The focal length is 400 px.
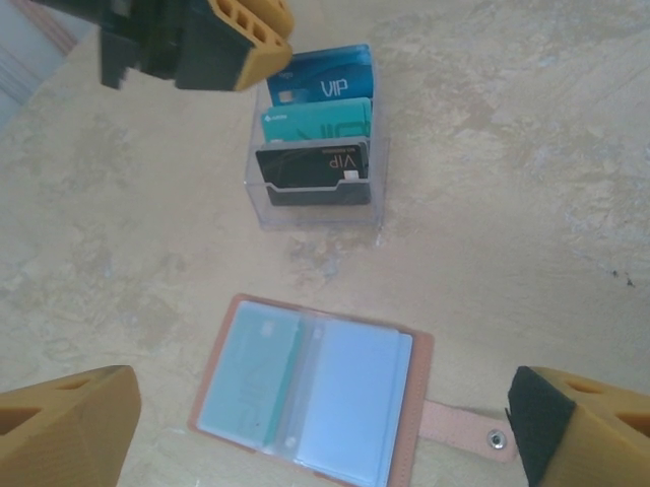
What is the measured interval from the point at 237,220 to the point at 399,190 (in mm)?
147

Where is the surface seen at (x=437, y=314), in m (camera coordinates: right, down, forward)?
(0.080, 0.051, 0.279)

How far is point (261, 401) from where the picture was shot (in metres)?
0.28

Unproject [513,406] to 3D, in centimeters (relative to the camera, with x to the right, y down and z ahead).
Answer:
(4.5, 3.9, 9.3)

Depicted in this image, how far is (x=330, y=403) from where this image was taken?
266 millimetres

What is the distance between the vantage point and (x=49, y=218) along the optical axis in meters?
0.44

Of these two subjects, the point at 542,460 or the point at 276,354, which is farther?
the point at 276,354

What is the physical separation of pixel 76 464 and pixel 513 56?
0.41 metres

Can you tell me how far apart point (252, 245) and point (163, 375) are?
5.02 inches

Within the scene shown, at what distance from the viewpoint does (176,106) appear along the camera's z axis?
0.46 metres

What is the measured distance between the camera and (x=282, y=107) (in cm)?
32.4

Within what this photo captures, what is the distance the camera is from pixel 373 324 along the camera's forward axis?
0.29 meters

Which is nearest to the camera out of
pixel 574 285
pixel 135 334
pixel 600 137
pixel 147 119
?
pixel 574 285

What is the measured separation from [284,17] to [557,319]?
0.26 m

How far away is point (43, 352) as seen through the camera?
0.36m

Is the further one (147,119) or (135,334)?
(147,119)

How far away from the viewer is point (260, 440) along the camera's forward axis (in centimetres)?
26.7

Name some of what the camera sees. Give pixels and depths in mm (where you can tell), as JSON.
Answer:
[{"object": "open card holder", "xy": [420, 386], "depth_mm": 261}, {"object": "clear stand", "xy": [315, 215]}]
